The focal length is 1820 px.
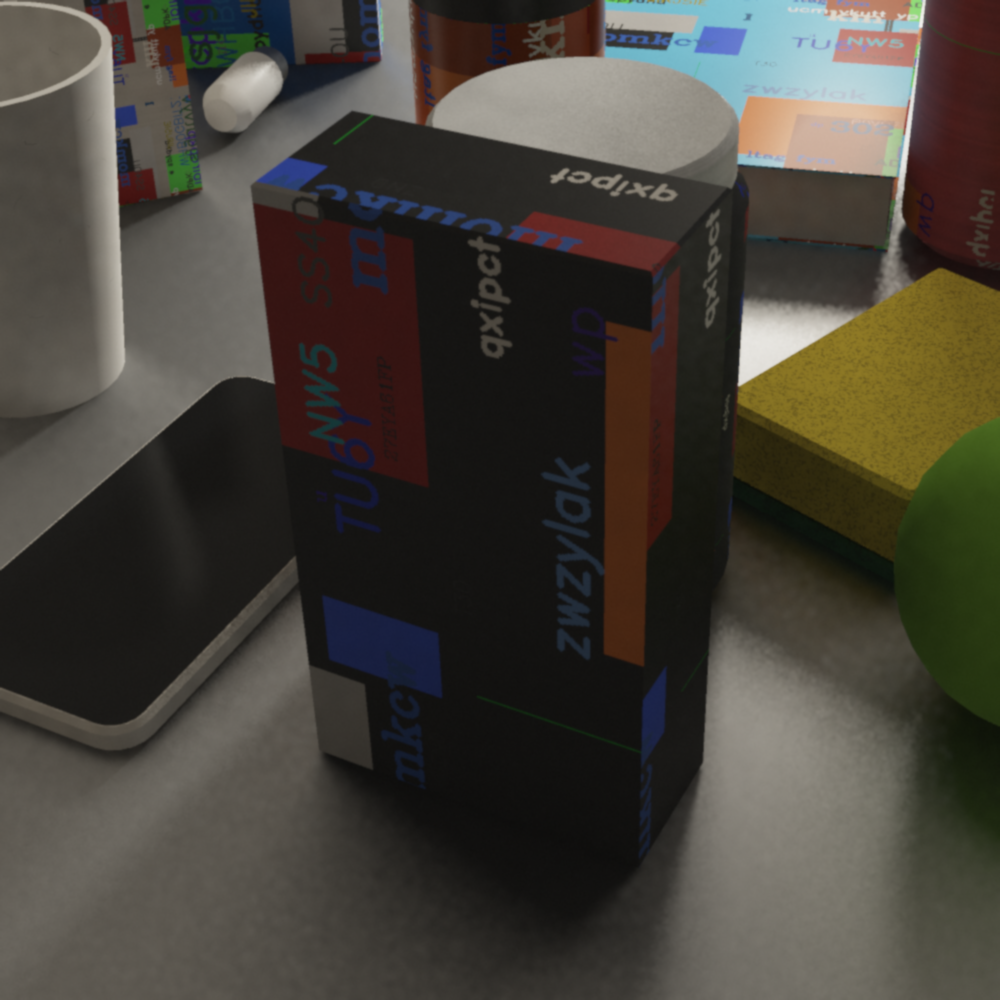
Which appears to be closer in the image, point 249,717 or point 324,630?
point 324,630

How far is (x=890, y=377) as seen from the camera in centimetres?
52.4

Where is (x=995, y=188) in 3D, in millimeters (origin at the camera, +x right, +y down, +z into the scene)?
(167, -105, 612)

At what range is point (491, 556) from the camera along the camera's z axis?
1.262 ft

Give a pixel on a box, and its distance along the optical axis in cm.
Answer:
(501,465), 36.9 cm

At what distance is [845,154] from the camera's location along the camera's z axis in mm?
645

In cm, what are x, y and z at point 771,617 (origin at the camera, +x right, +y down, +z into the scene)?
(7.3, 3.2, 48.9)

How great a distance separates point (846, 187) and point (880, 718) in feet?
0.814

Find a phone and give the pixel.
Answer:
(151, 575)

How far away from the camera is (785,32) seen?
73.6cm

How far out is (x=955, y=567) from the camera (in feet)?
1.362

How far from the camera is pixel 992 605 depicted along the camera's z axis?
0.408 meters

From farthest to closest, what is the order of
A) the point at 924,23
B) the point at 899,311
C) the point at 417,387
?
the point at 924,23, the point at 899,311, the point at 417,387

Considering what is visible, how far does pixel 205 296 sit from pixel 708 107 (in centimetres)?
25.6

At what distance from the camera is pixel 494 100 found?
0.439 m

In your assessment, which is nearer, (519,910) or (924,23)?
(519,910)

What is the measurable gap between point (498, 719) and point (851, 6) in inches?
17.82

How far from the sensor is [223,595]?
49.0cm

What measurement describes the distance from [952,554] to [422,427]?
0.427 feet
